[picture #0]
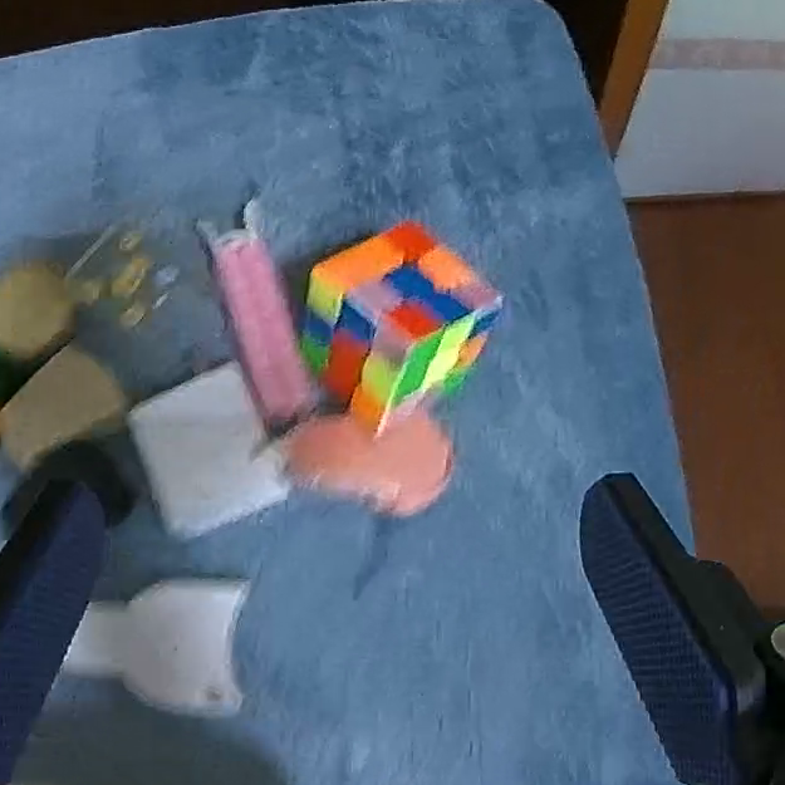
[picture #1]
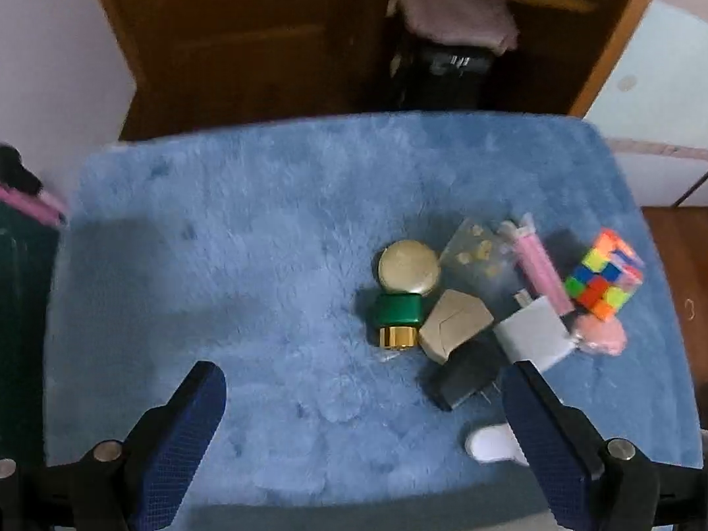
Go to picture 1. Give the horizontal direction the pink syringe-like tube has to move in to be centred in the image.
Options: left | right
left
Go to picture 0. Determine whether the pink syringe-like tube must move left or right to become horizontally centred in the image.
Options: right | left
right
